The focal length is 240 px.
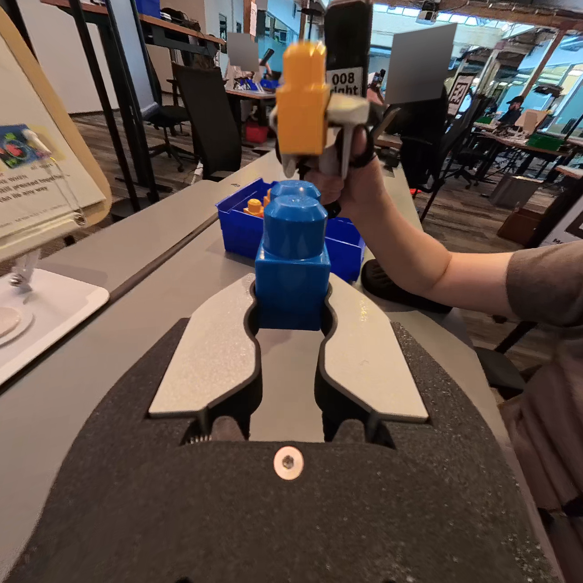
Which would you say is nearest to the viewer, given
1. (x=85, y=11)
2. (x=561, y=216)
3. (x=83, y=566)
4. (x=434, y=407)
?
(x=83, y=566)

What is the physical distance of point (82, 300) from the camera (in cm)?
36.8

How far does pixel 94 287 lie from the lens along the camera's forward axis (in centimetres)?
39.1

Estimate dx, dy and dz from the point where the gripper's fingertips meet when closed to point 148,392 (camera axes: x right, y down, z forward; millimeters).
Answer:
(-38, 35, -78)

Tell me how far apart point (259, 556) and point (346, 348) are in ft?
0.178

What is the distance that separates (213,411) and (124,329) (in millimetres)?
355

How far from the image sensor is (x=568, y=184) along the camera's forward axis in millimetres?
3148

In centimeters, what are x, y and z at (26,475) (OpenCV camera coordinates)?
(-23.6, 16.4, 21.8)

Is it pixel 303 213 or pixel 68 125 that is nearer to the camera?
pixel 303 213

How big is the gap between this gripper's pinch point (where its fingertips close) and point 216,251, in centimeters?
41.6

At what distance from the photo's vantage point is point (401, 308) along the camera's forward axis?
470mm

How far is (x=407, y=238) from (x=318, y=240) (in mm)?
328

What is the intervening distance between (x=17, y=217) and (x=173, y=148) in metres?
3.236

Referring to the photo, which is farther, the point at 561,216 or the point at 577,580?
the point at 561,216

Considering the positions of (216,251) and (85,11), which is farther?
(85,11)

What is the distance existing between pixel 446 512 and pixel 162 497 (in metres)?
0.051

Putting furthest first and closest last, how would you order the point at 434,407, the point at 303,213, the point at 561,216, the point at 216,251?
the point at 561,216 → the point at 216,251 → the point at 303,213 → the point at 434,407

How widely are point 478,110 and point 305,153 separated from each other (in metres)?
2.070

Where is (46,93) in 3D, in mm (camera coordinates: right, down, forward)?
(-273, -220, 272)

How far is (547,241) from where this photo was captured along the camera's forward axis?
675 mm

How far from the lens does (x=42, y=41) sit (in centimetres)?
333.5

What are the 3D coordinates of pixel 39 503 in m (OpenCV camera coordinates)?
(-0.212, 0.179, 0.206)

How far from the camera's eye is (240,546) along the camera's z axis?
39 mm

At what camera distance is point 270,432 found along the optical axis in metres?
0.274

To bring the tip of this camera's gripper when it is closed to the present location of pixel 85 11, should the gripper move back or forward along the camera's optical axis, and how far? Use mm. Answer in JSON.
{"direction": "forward", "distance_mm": 1437}

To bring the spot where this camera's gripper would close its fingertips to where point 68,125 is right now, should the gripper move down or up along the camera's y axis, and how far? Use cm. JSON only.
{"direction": "up", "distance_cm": 19.0}

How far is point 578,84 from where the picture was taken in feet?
14.697
